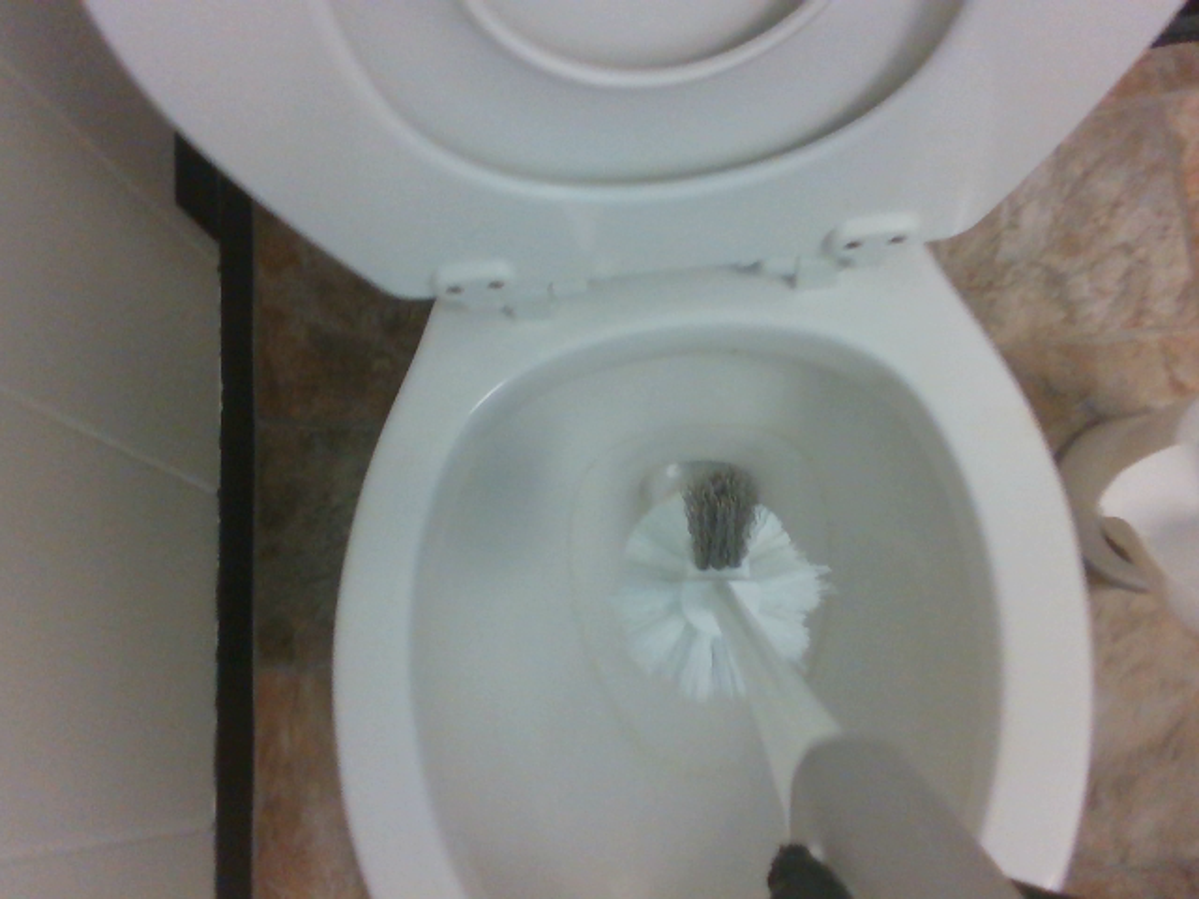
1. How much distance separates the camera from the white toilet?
approximately 20.0 in
